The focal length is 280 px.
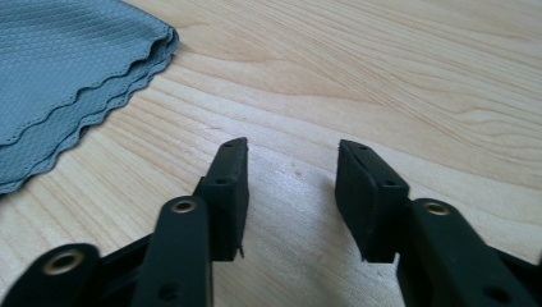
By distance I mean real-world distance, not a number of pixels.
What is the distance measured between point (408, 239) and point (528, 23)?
0.185 m

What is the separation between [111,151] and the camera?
11.8 cm

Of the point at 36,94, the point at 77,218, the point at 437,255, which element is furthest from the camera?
the point at 36,94

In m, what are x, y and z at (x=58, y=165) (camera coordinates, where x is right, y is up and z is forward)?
(-0.088, -0.005, 0.114)

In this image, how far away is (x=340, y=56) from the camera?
149 millimetres

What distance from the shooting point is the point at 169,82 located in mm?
138

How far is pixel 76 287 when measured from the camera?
51 mm

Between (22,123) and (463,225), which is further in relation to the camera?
(22,123)

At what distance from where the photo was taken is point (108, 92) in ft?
0.436

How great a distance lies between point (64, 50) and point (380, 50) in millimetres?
168

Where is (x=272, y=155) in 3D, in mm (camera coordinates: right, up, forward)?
(1, 0, 118)

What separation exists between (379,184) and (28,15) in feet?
0.621

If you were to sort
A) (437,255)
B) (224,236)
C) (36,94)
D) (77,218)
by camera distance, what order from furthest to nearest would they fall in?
1. (36,94)
2. (77,218)
3. (224,236)
4. (437,255)

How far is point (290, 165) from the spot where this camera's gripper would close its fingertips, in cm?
0.5

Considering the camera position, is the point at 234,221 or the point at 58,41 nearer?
the point at 234,221

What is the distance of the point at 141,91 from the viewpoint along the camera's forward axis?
0.441ft

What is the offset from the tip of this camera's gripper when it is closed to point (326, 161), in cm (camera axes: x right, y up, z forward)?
(1.5, 0.5, 0.5)

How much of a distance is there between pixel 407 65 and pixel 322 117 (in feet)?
0.196

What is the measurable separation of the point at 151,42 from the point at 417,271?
14.9cm

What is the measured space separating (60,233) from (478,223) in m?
0.156

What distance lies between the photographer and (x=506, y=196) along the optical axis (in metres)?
0.110

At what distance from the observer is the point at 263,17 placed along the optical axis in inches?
6.53

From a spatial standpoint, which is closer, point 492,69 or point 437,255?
point 437,255

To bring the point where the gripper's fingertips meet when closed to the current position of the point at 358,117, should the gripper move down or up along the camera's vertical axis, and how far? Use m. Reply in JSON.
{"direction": "up", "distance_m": 0.026}

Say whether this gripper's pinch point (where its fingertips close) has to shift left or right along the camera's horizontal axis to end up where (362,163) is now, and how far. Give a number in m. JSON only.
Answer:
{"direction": "right", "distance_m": 0.018}

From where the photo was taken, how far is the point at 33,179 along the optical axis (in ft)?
0.364

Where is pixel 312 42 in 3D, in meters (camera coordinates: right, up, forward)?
(0.024, 0.062, 0.154)
